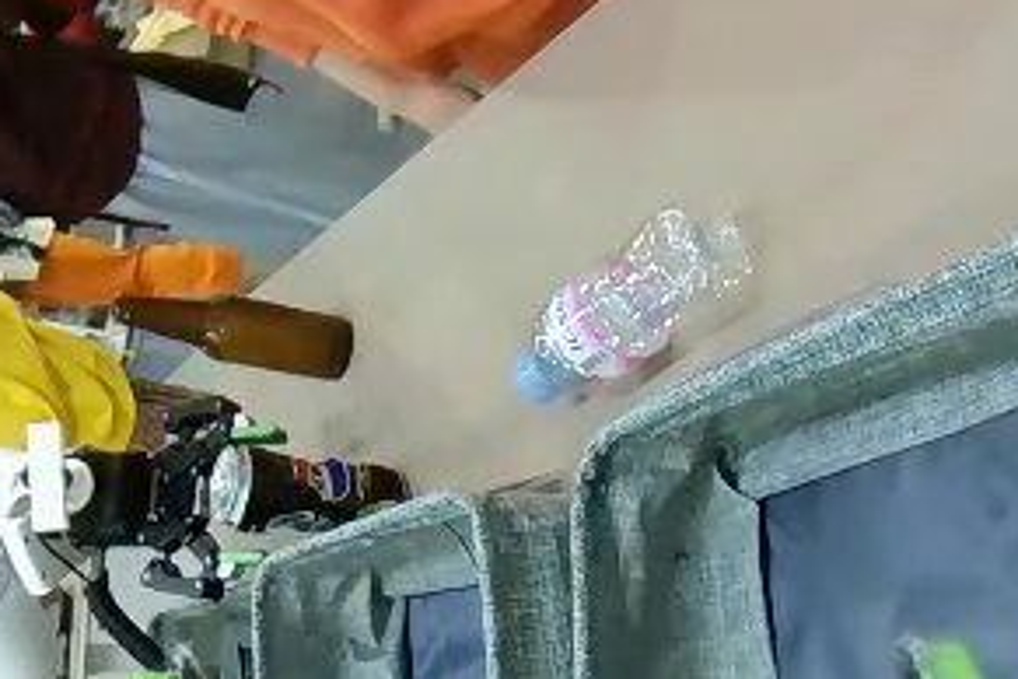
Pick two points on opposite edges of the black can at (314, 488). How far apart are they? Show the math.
Physical size ≈ 13.9 cm
Endpoints: (211, 488), (407, 488)
Size in the image = 407 − 211 = 196 px
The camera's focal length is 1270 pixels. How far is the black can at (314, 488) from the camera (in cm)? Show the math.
Depth = focal length × physical size / size in the image = 1270 × 13.9 / 196 = 90.1 cm
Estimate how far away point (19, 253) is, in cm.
250.0
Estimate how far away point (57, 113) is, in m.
2.117
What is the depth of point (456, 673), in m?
0.765
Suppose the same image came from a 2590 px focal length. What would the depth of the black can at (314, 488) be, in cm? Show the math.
Depth = focal length × physical size / size in the image = 2590 × 13.9 / 196 = 183.7 cm
